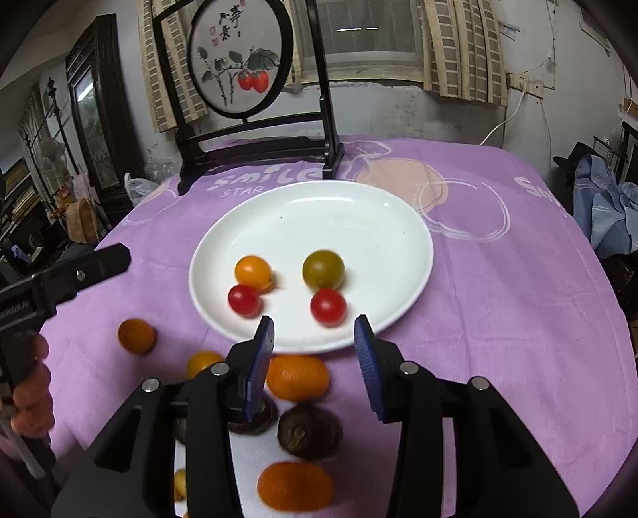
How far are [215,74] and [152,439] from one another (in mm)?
555

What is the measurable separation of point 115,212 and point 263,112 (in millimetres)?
1319

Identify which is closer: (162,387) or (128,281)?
(162,387)

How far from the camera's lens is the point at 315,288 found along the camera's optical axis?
21.2 cm

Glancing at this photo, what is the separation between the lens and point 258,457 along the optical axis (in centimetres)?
13.2

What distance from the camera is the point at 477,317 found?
18.1 centimetres

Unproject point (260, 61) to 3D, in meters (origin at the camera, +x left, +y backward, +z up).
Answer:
(0.093, -0.302, 0.333)

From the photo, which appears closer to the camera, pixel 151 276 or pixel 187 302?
pixel 187 302

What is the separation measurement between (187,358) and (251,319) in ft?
0.248

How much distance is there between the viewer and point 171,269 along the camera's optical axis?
0.292 metres

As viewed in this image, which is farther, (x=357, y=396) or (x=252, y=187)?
(x=252, y=187)

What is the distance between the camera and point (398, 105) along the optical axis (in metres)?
0.811

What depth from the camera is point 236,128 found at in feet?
1.398

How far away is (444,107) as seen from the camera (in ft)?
2.459

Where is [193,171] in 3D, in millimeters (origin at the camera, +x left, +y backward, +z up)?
(291, -505, 212)

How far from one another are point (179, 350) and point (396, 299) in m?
0.211

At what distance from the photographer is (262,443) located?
0.140 m

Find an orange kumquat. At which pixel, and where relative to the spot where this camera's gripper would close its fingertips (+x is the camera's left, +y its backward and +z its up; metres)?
(297, 377), offset (0.013, -0.014, -0.037)
